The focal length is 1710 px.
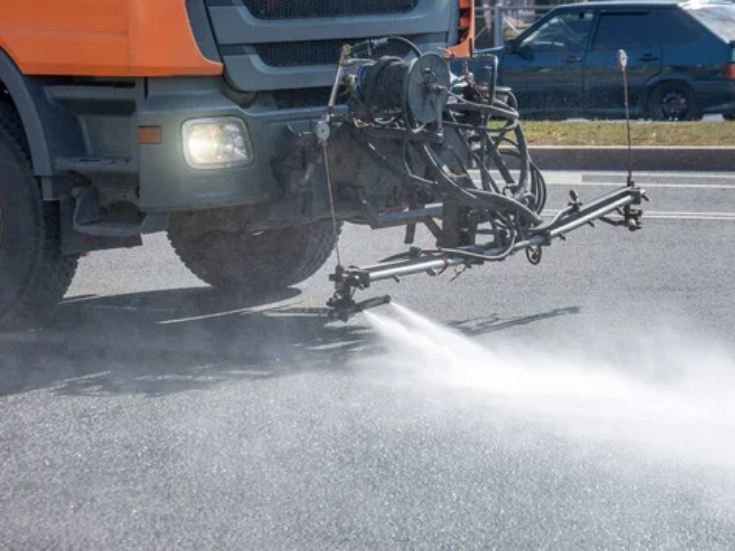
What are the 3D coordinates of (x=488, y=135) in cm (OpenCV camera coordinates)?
(58, -67, 816)

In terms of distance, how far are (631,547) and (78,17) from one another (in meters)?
3.60

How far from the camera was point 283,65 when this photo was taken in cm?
751

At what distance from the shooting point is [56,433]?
6.16 metres

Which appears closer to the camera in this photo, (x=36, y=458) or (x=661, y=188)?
(x=36, y=458)

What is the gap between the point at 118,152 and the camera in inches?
288

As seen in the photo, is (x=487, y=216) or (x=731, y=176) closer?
(x=487, y=216)

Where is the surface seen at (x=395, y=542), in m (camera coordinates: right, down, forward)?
(0.08, 0.76, 4.87)

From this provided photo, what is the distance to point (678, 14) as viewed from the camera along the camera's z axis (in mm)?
19057

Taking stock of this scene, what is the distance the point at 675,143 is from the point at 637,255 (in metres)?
5.00

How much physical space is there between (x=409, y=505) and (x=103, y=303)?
386cm

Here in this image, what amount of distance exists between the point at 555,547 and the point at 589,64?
597 inches

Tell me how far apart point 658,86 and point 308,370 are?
41.2ft

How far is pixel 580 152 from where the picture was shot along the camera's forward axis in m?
14.3

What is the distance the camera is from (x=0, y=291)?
25.4 feet

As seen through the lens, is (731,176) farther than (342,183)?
Yes

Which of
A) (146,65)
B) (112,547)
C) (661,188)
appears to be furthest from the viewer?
(661,188)

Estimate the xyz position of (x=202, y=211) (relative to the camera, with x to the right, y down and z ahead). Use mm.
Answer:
(-738, -286, 7678)

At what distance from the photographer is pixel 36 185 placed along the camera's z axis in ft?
24.9

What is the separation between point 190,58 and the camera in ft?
23.3

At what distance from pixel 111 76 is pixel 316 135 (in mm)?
899

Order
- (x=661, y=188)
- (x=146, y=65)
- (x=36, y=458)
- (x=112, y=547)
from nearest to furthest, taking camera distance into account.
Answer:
(x=112, y=547), (x=36, y=458), (x=146, y=65), (x=661, y=188)

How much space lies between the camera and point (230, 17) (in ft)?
23.9
